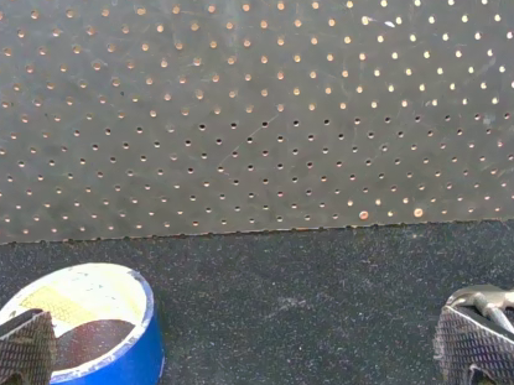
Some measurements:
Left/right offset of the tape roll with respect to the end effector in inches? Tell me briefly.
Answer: 4.3 inches to the left, roughly.
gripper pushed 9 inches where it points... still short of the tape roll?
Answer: Nope.
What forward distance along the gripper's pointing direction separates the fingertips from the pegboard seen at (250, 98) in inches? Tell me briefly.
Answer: The pegboard: 9.5 inches.
